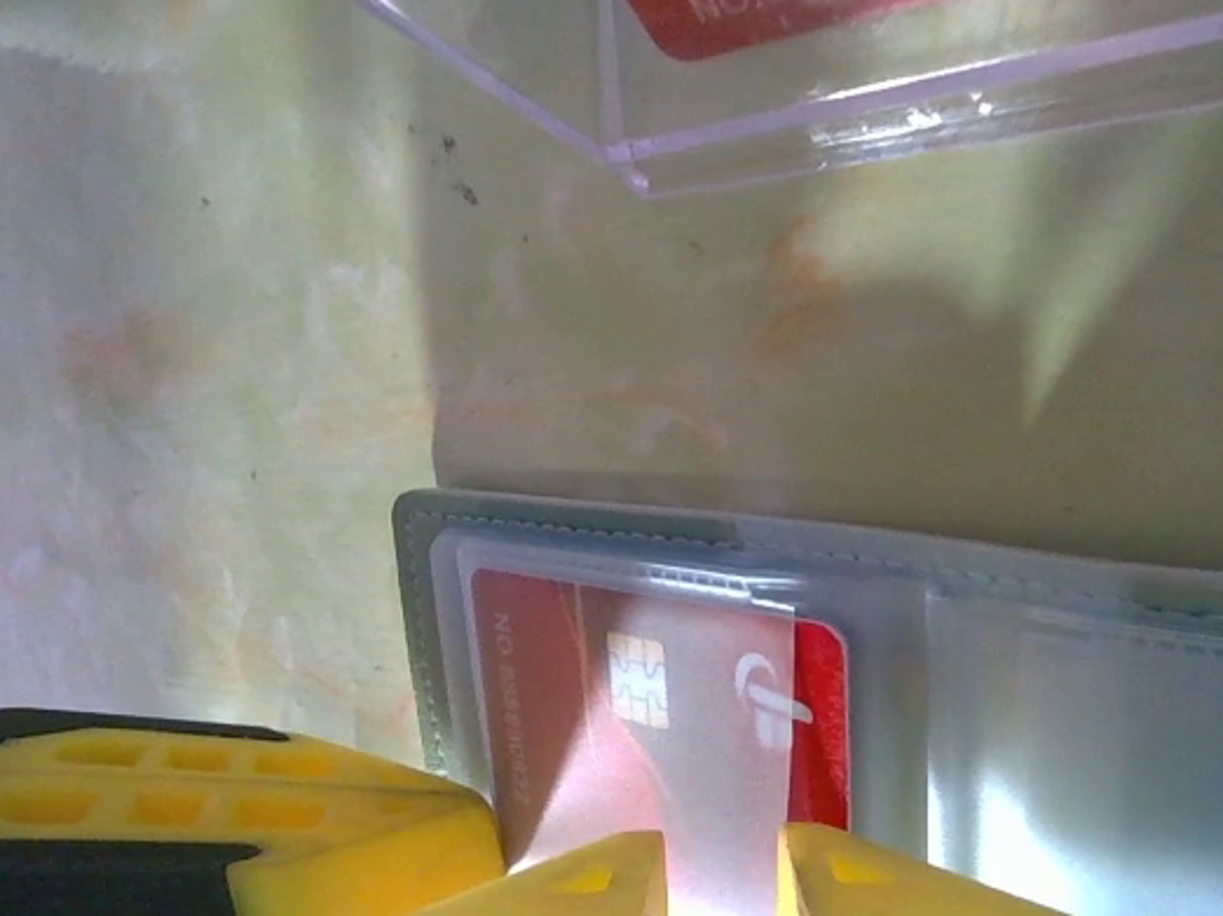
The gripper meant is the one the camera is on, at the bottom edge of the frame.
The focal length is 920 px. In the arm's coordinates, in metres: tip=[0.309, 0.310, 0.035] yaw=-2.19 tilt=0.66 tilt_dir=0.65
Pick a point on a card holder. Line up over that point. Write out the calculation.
Card holder: pixel (1196, 760)
Where the gripper would land: (765, 834)
Error right in the image ≈ 0.039 m
Error up in the image ≈ 0.018 m
Image right, in the arm's axes = (cos(yaw), sin(yaw)) = (cos(-2.19), sin(-2.19)) = (-0.580, -0.814)
Image up, in the arm's axes = (-sin(yaw), cos(yaw)) = (0.814, -0.580)
Move = error right × image right + error up × image up = 0.039 × (-0.580, -0.814) + 0.018 × (0.814, -0.580) = (-0.008, -0.042) m
Target = tip + move = (0.309, 0.310) + (-0.008, -0.042) = (0.301, 0.268) m
Length of the move = √((-0.008)² + (-0.042)²) = 0.043 m
Lined up already (within 0.02 m)? 0.043 ≥ 0.02, so no
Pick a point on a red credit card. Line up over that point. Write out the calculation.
Red credit card: pixel (706, 3)
Where the gripper would land: (765, 834)
Error right in the image ≈ -0.005 m
Error up in the image ≈ 0.083 m
Image right, in the arm's axes = (cos(yaw), sin(yaw)) = (cos(-2.19), sin(-2.19)) = (-0.580, -0.814)
Image up, in the arm's axes = (-sin(yaw), cos(yaw)) = (0.814, -0.580)
Move = error right × image right + error up × image up = -0.005 × (-0.580, -0.814) + 0.083 × (0.814, -0.580) = (0.070, -0.044) m
Target = tip + move = (0.309, 0.310) + (0.070, -0.044) = (0.379, 0.266) m
Length of the move = √(0.070² + (-0.044)²) = 0.083 m
Lined up already (within 0.02 m)? 0.083 ≥ 0.02, so no
